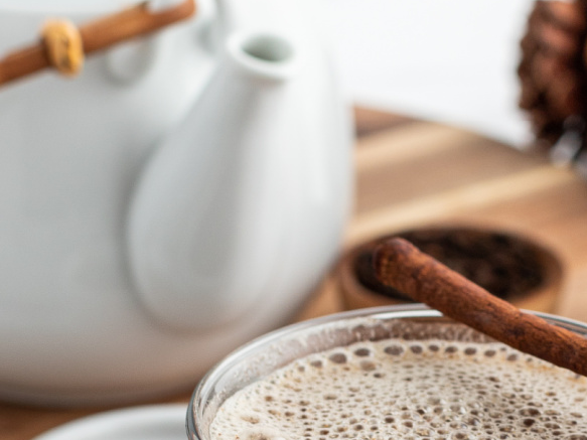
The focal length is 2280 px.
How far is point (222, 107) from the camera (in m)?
0.546
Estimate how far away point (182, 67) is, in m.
0.567
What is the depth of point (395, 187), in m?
0.733
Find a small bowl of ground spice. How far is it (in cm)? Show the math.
Position in the image: (466, 257)
Edge pixels: (336, 267), (563, 267)
Apparent size = 563 - 336 = 227 px
Actual size: about 6.1 cm
Distance from the camera = focal length * actual size / apparent size = 2280 * 6.1 / 227 = 61.3 cm
